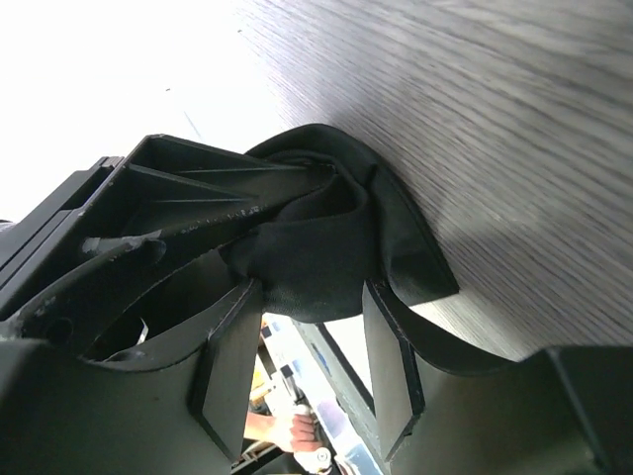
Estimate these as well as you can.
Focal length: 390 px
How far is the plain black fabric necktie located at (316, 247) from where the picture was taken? I'd say 14.0 cm.
